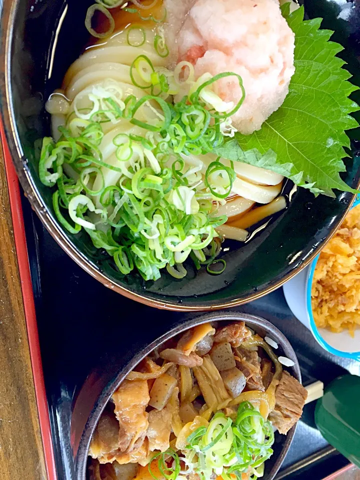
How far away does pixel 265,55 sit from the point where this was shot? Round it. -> Approx. 0.30 metres.
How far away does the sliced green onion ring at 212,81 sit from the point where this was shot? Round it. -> Approx. 0.29 metres.
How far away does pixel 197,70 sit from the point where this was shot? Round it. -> Approx. 0.31 metres.
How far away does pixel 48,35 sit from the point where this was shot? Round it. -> Approx. 0.31 metres.
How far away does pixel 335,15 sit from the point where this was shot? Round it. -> Approx. 0.33 metres.
